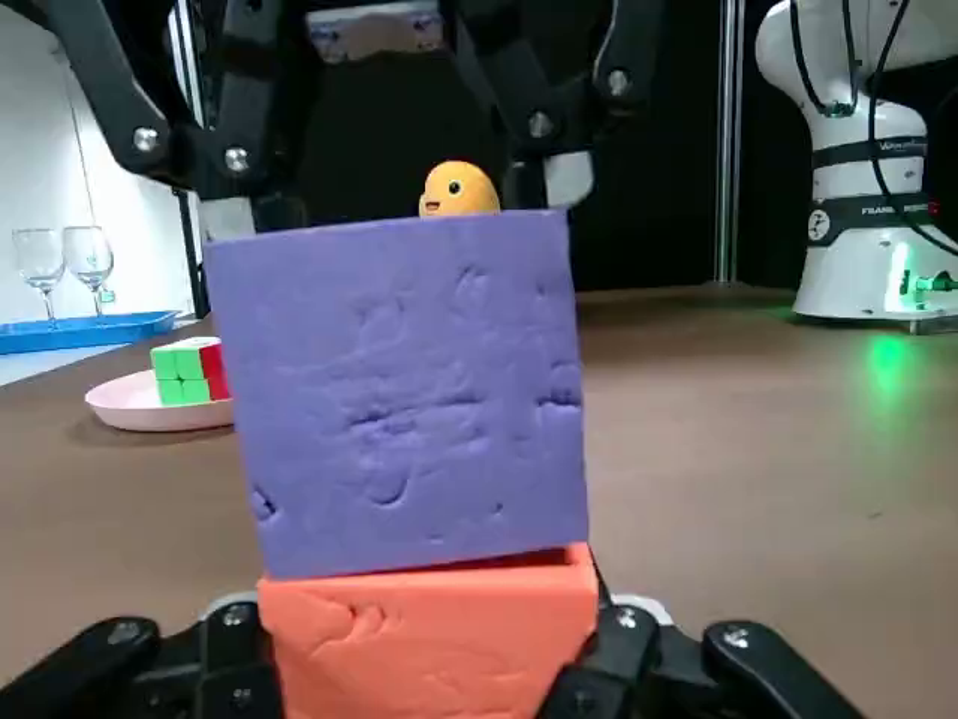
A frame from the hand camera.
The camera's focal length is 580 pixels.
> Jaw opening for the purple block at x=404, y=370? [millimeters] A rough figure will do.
58 millimetres
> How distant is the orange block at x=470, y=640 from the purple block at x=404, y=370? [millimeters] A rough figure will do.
49 millimetres
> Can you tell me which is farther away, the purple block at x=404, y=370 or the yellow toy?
The yellow toy
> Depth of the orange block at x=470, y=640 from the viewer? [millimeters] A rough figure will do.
102 millimetres
